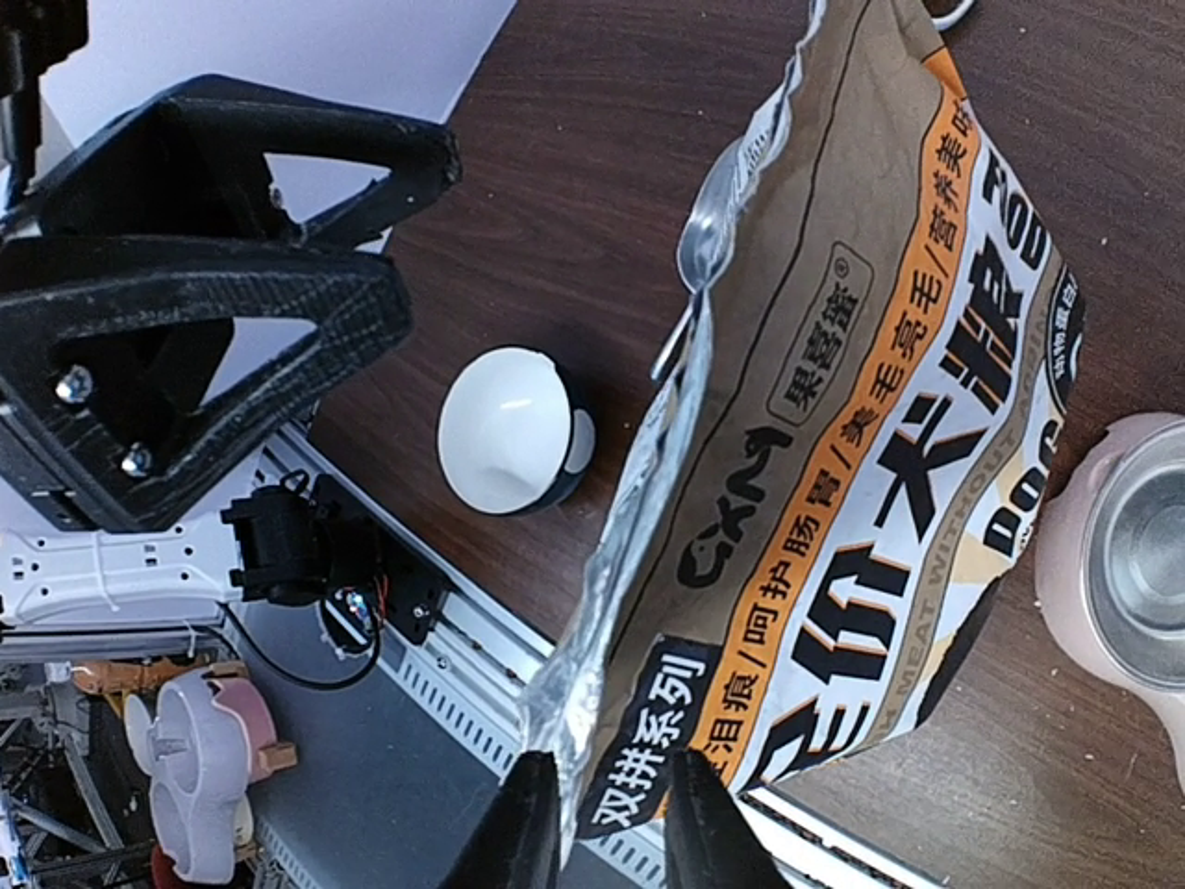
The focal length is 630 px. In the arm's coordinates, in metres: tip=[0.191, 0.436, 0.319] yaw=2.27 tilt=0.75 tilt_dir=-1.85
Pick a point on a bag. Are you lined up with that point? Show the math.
Bag: pixel (837, 467)
Going straight down, the gripper lands at: (723, 701)
Error right in the picture ≈ 0.029 m
Error up in the picture ≈ 0.056 m
Picture right, in the arm's axes = (cos(yaw), sin(yaw)) = (cos(2.27), sin(2.27)) = (-0.644, 0.765)
Picture up, in the arm's axes = (-sin(yaw), cos(yaw)) = (-0.765, -0.644)
Move = error right × picture right + error up × picture up = 0.029 × (-0.644, 0.765) + 0.056 × (-0.765, -0.644) = (-0.062, -0.014) m
Target = tip + move = (0.191, 0.436) + (-0.062, -0.014) = (0.129, 0.422) m
Distance to move = √((-0.062)² + (-0.014)²) = 0.064 m
Lined up (within 0.02 m)? 0.064 ≥ 0.02, so no
